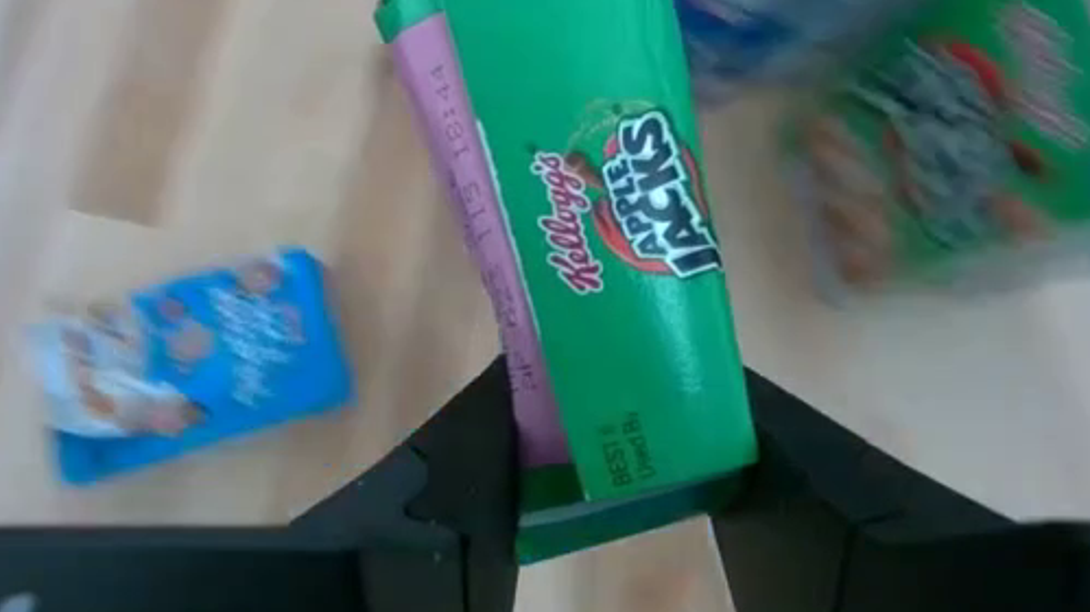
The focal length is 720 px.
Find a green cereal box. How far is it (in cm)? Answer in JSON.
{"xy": [603, 219], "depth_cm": 8.1}
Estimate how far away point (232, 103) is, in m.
0.38
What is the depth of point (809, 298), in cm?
25.7
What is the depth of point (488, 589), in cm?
7.7
